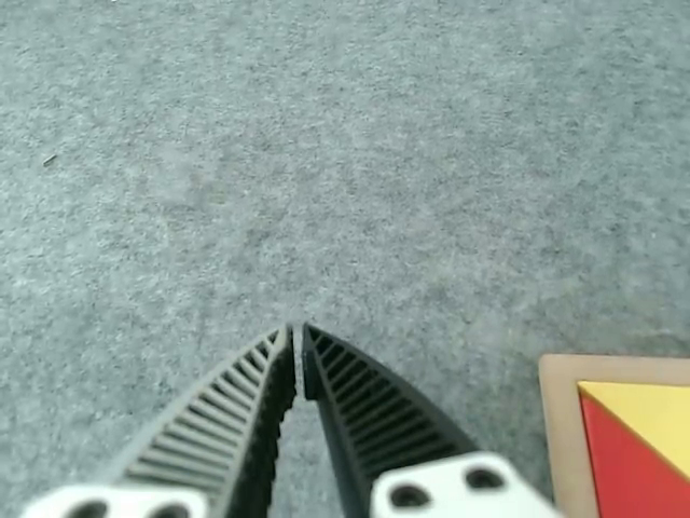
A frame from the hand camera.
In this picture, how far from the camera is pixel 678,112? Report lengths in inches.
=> Around 9.5 inches.
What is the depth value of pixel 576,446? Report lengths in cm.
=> Around 15.9 centimetres.
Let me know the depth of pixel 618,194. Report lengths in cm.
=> Around 21.9 centimetres.
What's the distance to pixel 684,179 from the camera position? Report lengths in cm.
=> Around 22.0 centimetres.
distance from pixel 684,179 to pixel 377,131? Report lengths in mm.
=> Around 144 millimetres.
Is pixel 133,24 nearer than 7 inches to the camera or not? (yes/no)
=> No.
